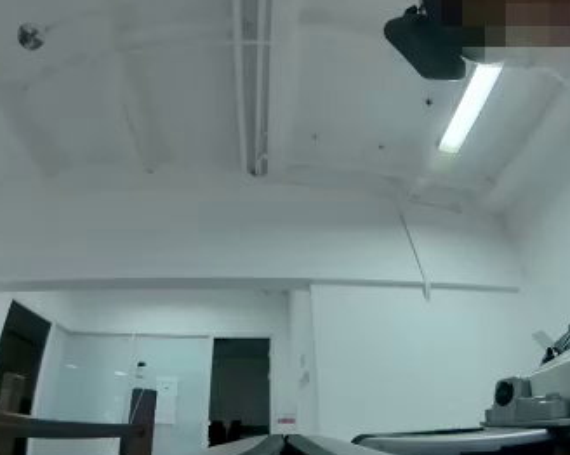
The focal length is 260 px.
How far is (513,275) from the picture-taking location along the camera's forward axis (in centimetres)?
281.5

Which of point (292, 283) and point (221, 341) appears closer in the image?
point (292, 283)

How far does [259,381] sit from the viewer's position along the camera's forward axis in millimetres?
5200

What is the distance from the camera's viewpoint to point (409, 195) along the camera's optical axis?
326.6 centimetres

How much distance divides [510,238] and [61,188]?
6331 millimetres

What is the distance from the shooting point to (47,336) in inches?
134.22

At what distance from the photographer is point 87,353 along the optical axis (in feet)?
12.255

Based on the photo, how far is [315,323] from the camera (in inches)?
86.67

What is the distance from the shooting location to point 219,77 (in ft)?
8.752

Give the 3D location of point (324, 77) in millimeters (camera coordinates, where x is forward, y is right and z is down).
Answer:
(2664, 382, -1536)

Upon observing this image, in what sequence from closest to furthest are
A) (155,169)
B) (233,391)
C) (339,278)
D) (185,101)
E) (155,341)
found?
(339,278)
(185,101)
(155,169)
(155,341)
(233,391)

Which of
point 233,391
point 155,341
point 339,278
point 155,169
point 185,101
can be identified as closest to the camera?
point 339,278

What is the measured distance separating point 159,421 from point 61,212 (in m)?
3.402

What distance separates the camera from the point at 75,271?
7.542ft

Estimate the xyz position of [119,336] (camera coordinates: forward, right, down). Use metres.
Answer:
(4.027, -3.073, 1.806)

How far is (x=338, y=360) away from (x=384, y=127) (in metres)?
2.612

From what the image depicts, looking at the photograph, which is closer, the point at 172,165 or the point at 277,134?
the point at 277,134

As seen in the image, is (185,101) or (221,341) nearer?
(185,101)

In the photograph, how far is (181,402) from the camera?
11.172ft

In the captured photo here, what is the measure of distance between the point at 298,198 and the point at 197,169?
134.5 cm

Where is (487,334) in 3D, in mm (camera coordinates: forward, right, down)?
(2275, 2224, 1007)

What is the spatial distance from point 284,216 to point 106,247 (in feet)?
6.341

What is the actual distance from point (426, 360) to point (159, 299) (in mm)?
4543
